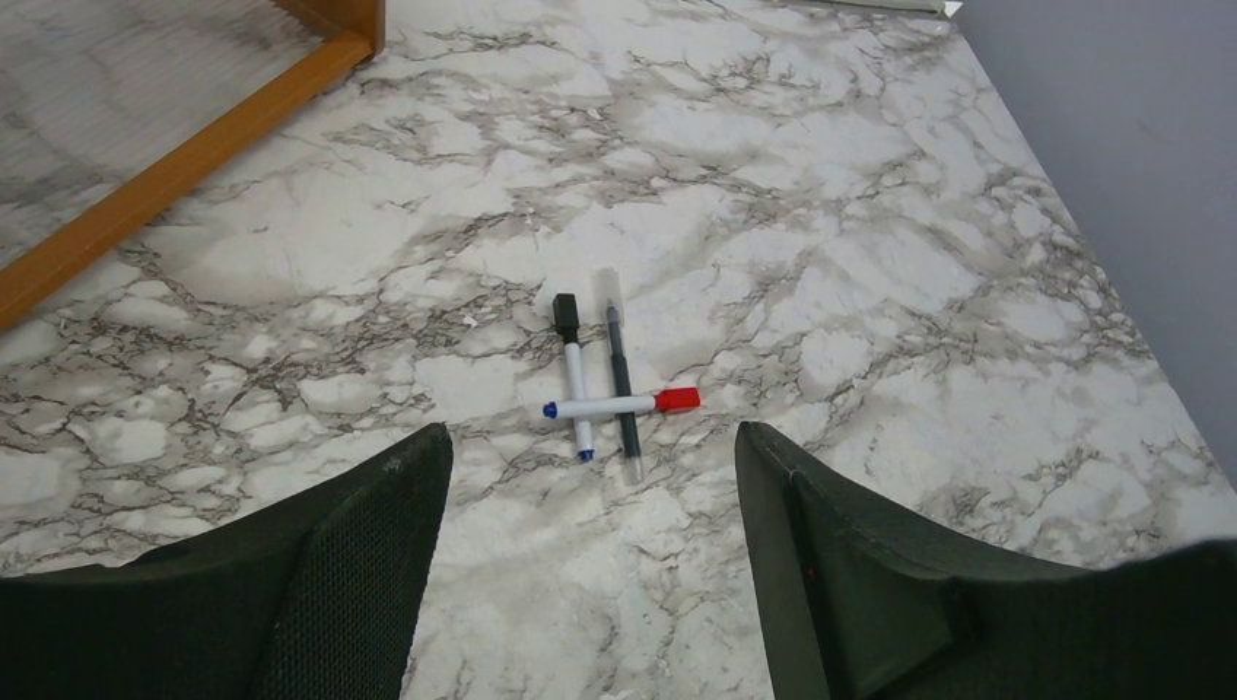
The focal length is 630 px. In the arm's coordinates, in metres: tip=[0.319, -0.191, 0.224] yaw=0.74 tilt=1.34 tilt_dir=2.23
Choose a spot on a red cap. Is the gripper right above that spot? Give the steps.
Red cap: pixel (676, 400)
Spot straight below the gripper: (471, 561)
Error right in the image ~ 0.112 m
Error up in the image ~ 0.098 m
Image right, in the arm's axes = (cos(yaw), sin(yaw)) = (cos(0.74), sin(0.74)) = (0.738, 0.674)
Image up, in the arm's axes = (-sin(yaw), cos(yaw)) = (-0.674, 0.738)
Move = error right * image right + error up * image up = 0.112 * (0.738, 0.674) + 0.098 * (-0.674, 0.738) = (0.017, 0.148) m
Target = tip + move = (0.319, -0.191) + (0.017, 0.148) = (0.336, -0.043) m
Length of the move = sqrt(0.017**2 + 0.148**2) = 0.149 m
Lined up (within 0.02 m)? 0.149 >= 0.02, so no
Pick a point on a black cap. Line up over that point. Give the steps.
Black cap: pixel (565, 302)
Spot straight below the gripper: (471, 561)
Error right in the image ~ 0.040 m
Error up in the image ~ 0.154 m
Image right, in the arm's axes = (cos(yaw), sin(yaw)) = (cos(0.74), sin(0.74)) = (0.738, 0.674)
Image up, in the arm's axes = (-sin(yaw), cos(yaw)) = (-0.674, 0.738)
Move = error right * image right + error up * image up = 0.040 * (0.738, 0.674) + 0.154 * (-0.674, 0.738) = (-0.074, 0.141) m
Target = tip + move = (0.319, -0.191) + (-0.074, 0.141) = (0.245, -0.050) m
Length of the move = sqrt((-0.074)**2 + 0.141**2) = 0.159 m
Already lined up (within 0.02 m)? 0.159 >= 0.02, so no
